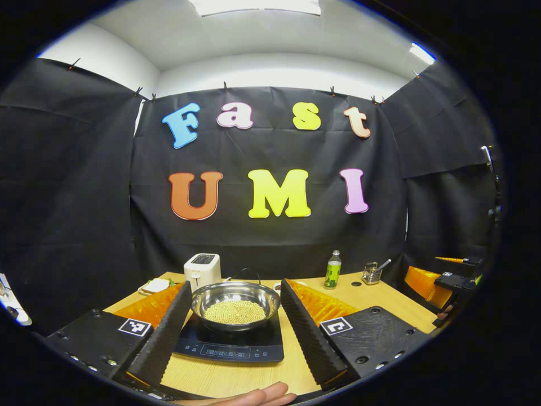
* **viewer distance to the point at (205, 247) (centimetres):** 91.9
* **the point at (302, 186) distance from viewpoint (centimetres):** 102.2
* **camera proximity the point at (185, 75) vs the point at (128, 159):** point at (128, 159)
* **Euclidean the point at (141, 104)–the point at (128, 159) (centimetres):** 56.4
